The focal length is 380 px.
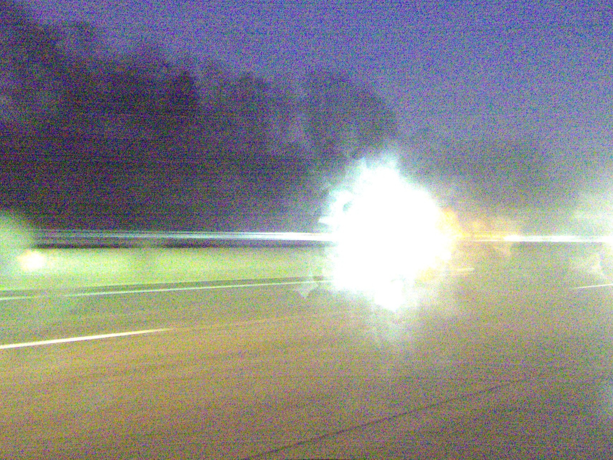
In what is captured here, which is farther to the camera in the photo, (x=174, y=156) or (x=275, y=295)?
(x=174, y=156)

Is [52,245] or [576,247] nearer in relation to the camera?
[52,245]

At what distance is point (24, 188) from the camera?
34.2 meters

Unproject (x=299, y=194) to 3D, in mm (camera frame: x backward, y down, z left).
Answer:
(-49548, -4408, 956)

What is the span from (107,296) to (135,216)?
102 feet

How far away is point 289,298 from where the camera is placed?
319 inches

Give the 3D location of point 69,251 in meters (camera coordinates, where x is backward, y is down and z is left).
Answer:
(-9.64, 0.51, 5.86)

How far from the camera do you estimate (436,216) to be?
107ft

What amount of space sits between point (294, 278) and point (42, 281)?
6.55m

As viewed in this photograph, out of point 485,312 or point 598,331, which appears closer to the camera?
point 598,331

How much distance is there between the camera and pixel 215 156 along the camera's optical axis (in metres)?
42.5

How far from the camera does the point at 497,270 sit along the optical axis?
14165 millimetres

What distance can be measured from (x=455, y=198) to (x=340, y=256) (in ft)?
80.4

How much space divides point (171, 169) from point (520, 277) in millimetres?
33681

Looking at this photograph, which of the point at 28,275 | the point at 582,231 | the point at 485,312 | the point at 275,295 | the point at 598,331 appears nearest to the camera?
the point at 598,331

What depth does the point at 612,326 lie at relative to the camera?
19.9ft

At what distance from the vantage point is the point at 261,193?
43177 millimetres

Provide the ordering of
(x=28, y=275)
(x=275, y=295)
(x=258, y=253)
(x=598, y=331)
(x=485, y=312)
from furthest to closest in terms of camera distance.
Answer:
(x=258, y=253) → (x=28, y=275) → (x=275, y=295) → (x=485, y=312) → (x=598, y=331)

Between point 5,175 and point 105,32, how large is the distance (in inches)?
1707

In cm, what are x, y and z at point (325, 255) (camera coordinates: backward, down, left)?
(-1305, 85, -65)

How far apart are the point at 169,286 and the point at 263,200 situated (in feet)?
112

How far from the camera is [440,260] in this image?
15599 mm

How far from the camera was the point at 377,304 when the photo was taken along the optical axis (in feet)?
25.0
